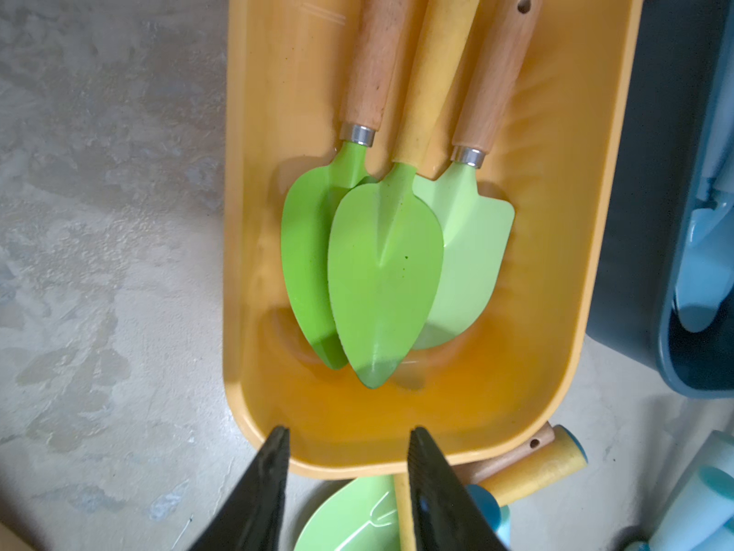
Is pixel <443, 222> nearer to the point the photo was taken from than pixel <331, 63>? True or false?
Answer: false
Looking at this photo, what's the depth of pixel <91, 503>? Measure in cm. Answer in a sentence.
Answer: I'd say 16.6 centimeters.
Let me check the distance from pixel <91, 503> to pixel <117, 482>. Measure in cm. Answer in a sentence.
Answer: That's roughly 1.6 centimeters.
